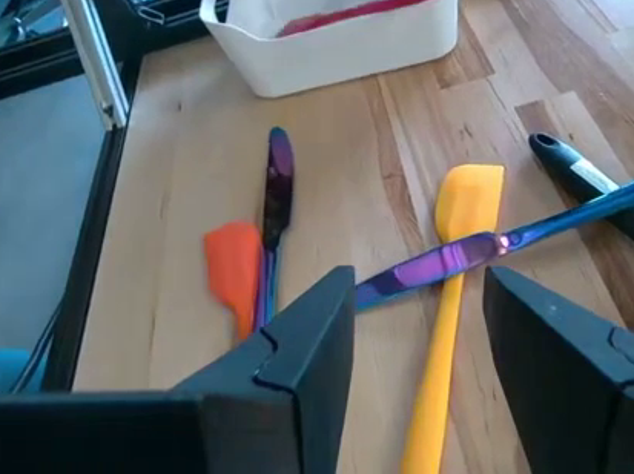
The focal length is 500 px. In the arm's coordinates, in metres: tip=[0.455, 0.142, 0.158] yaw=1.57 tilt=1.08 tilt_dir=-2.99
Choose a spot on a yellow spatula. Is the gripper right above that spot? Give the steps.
Yellow spatula: pixel (450, 283)
Going straight down, the gripper lands at: (497, 453)
Error right in the image ≈ -0.013 m
Error up in the image ≈ 0.086 m
Image right, in the arm's axes = (cos(yaw), sin(yaw)) = (cos(1.57), sin(1.57)) = (0.001, 1.000)
Image up, in the arm's axes = (-sin(yaw), cos(yaw)) = (-1.000, 0.001)
Move = error right × image right + error up × image up = -0.013 × (0.001, 1.000) + 0.086 × (-1.000, 0.001) = (-0.086, -0.013) m
Target = tip + move = (0.455, 0.142) + (-0.086, -0.013) = (0.369, 0.129) m
Distance to move = √((-0.086)² + (-0.013)²) = 0.087 m
Lined up (within 0.02 m)? 0.087 ≥ 0.02, so no
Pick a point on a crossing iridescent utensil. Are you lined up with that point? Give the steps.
Crossing iridescent utensil: pixel (539, 229)
Going straight down, the gripper lands at: (497, 453)
Error right in the image ≈ 0.040 m
Error up in the image ≈ 0.107 m
Image right, in the arm's axes = (cos(yaw), sin(yaw)) = (cos(1.57), sin(1.57)) = (0.001, 1.000)
Image up, in the arm's axes = (-sin(yaw), cos(yaw)) = (-1.000, 0.001)
Move = error right × image right + error up × image up = 0.040 × (0.001, 1.000) + 0.107 × (-1.000, 0.001) = (-0.107, 0.040) m
Target = tip + move = (0.455, 0.142) + (-0.107, 0.040) = (0.348, 0.182) m
Distance to move = √((-0.107)² + 0.040²) = 0.114 m
Lined up (within 0.02 m)? 0.114 ≥ 0.02, so no
